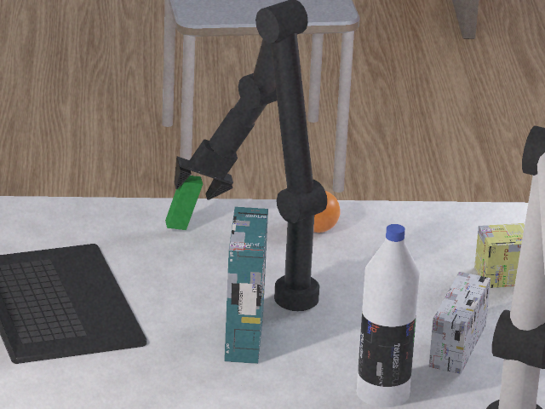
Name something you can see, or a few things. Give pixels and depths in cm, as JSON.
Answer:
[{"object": "box", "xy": [499, 253], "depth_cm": 427.7}]

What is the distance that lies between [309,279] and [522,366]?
52.7 centimetres

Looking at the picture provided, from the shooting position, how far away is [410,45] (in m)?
6.708

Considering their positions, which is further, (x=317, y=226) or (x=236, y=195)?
(x=236, y=195)

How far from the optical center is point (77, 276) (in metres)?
4.259

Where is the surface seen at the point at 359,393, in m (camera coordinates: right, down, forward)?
(0.143, 0.310, 3.974)

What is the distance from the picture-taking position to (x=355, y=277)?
4.322 m

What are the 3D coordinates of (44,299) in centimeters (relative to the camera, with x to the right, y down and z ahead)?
(-39.4, 16.4, 418.6)

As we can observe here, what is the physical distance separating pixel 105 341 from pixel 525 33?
9.832 ft

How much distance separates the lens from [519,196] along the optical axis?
234.71 inches

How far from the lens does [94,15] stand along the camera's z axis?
22.284 feet

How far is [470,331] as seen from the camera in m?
4.064

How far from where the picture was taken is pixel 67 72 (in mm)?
6467

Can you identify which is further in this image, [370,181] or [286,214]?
[370,181]

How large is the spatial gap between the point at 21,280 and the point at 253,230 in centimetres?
47.3

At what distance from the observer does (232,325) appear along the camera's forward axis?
4023 mm

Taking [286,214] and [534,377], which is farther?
[286,214]

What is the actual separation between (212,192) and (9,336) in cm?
51.6
